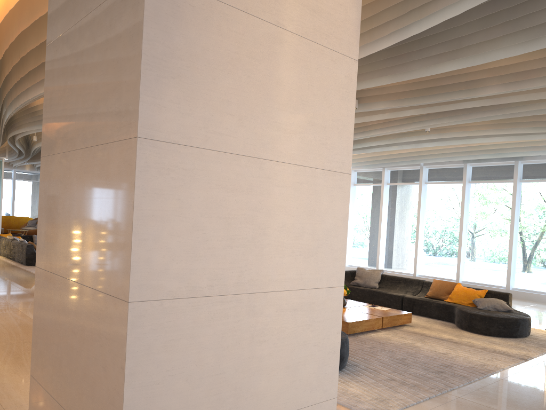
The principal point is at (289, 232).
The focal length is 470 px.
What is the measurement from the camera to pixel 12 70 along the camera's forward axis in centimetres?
829

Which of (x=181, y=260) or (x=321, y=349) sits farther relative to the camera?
(x=321, y=349)

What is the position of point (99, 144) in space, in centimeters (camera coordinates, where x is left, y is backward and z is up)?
(82, -205, 38)

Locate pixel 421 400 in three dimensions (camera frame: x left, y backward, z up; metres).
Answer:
(-1.23, -4.40, -1.56)

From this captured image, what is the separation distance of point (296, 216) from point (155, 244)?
77 centimetres

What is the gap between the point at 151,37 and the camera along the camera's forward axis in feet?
5.89

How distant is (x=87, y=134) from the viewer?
85.1 inches

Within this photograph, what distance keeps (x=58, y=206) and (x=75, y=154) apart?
1.10ft

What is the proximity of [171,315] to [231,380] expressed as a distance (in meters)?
0.46

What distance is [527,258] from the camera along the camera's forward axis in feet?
39.5

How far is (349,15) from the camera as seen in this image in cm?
254

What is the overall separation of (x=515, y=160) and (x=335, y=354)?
37.0ft

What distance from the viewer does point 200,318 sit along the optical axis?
6.61 feet

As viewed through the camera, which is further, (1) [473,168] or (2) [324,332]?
(1) [473,168]

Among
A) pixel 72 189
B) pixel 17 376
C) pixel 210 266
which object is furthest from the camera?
pixel 17 376

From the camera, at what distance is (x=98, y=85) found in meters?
2.08

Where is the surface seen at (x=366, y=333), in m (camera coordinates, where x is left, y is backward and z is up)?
(-1.14, -6.98, -1.50)

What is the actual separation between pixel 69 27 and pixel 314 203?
1.53 meters

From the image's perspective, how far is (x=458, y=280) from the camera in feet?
43.2

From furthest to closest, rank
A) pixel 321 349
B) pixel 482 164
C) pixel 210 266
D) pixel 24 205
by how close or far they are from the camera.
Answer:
pixel 24 205 → pixel 482 164 → pixel 321 349 → pixel 210 266

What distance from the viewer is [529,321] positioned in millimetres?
7412

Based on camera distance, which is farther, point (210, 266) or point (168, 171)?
point (210, 266)

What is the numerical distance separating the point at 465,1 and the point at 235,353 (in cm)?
365
